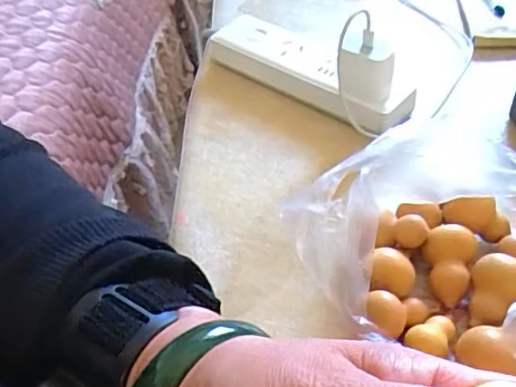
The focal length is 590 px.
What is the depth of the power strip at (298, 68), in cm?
54.3
